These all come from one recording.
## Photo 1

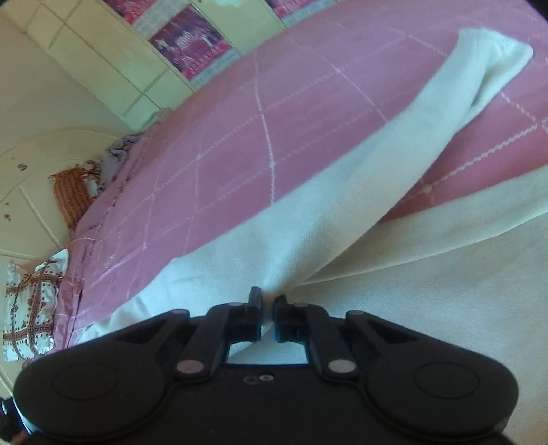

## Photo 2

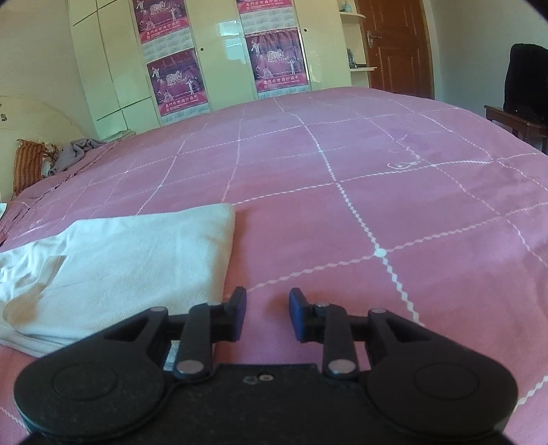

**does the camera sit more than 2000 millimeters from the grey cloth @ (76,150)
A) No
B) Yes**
A)

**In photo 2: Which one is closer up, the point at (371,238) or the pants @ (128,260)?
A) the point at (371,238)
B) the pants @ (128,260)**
A)

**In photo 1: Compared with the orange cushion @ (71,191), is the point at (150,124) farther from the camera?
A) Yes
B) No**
A)

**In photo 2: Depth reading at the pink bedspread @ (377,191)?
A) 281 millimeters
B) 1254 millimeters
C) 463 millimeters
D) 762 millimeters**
A)

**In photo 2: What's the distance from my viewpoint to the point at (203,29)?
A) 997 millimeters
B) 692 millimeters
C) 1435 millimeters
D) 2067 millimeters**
C)

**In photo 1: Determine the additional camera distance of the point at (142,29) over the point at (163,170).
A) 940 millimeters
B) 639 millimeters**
B)

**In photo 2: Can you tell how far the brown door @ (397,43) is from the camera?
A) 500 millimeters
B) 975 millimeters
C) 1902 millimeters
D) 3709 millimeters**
C)

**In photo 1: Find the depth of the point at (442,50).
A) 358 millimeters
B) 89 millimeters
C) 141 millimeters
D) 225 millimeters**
D)

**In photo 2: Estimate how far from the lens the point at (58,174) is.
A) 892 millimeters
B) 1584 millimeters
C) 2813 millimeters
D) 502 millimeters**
A)

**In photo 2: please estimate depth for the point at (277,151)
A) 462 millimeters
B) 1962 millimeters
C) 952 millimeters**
A)

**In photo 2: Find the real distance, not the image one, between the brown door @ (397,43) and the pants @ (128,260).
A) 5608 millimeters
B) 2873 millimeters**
B)

